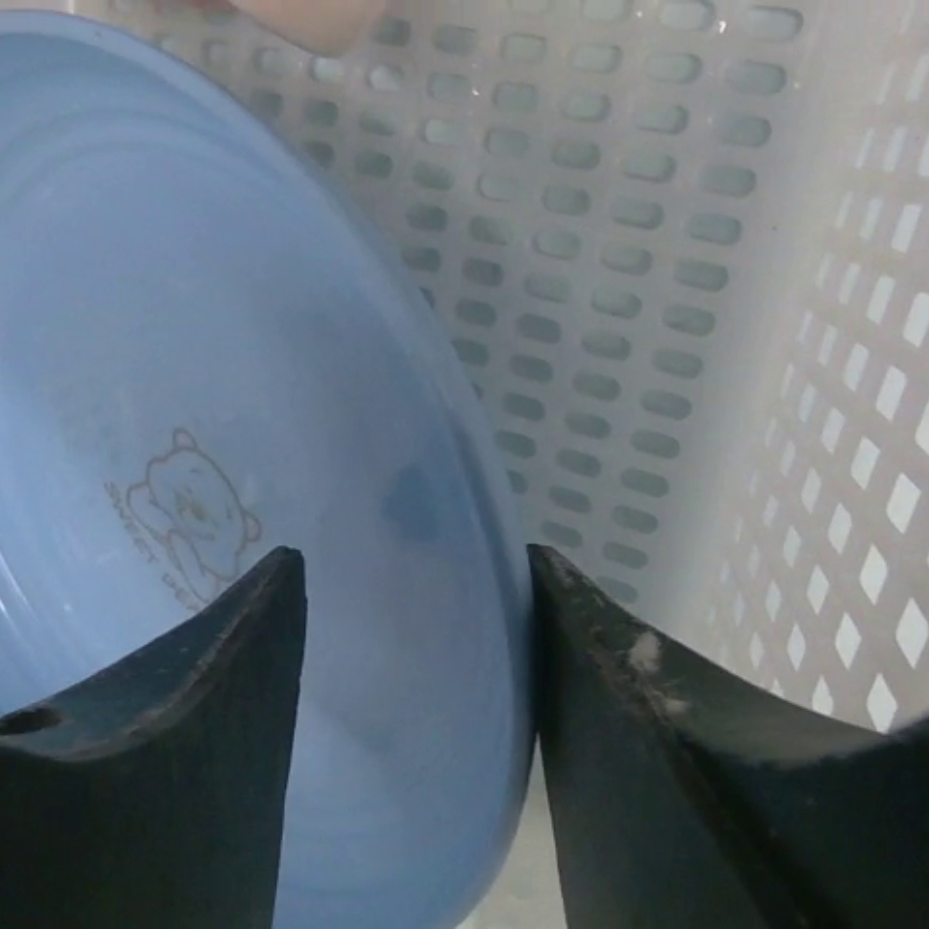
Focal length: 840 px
Going by the photo, to move the white basket at (817, 237) to where the blue plate at (155, 386) is, would you go right or left?
=> left
with the white basket at (817, 237) as reference, is the blue plate at (155, 386) up or down in the image
=> down
In the direction the gripper is pointing, would moving 0.068 m leave the fingertips short of the blue plate at (155, 386)? (yes/no)
=> no
Would a 0.1 m advance of the gripper push its fingertips past the spot where they're even with the white basket at (817, 237)? (yes/no)
=> yes
